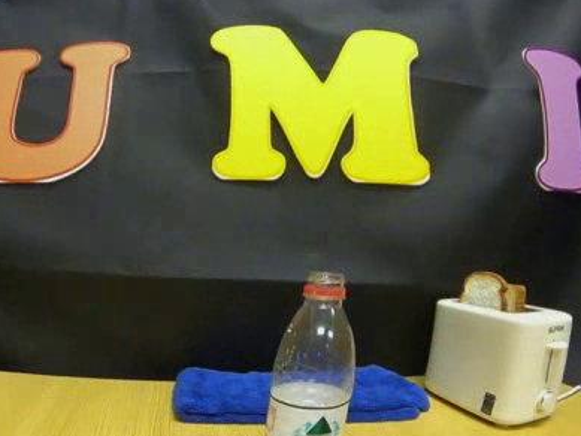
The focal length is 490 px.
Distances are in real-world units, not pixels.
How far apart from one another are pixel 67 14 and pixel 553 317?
897 millimetres

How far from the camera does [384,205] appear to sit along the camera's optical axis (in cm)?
71.1

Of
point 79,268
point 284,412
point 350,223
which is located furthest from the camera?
point 350,223

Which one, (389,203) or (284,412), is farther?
(389,203)

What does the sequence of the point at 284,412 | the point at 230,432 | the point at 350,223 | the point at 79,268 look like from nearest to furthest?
the point at 284,412
the point at 230,432
the point at 79,268
the point at 350,223

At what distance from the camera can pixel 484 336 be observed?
569mm

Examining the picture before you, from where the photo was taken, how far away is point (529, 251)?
2.422 ft

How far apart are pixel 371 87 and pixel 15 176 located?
0.573 meters

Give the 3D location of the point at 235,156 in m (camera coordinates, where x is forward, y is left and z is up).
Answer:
(0.684, 0.078, 0.103)

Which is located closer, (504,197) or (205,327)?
(205,327)

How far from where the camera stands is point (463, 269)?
724 millimetres

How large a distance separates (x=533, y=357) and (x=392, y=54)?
55.3 centimetres

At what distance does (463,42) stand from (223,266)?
0.616 meters

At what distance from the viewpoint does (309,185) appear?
0.697 meters

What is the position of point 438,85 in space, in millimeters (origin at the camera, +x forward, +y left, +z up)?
(747, -258, 251)

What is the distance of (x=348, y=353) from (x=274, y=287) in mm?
368

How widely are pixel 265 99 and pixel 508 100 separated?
1.380ft

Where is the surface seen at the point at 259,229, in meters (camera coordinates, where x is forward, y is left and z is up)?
(0.675, 0.044, -0.018)

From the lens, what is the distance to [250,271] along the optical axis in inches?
26.02

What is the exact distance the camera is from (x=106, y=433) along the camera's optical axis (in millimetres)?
412

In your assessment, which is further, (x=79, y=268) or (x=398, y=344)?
(x=398, y=344)

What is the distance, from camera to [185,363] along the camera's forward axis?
643 millimetres

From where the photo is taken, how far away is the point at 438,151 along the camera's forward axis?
0.735 metres
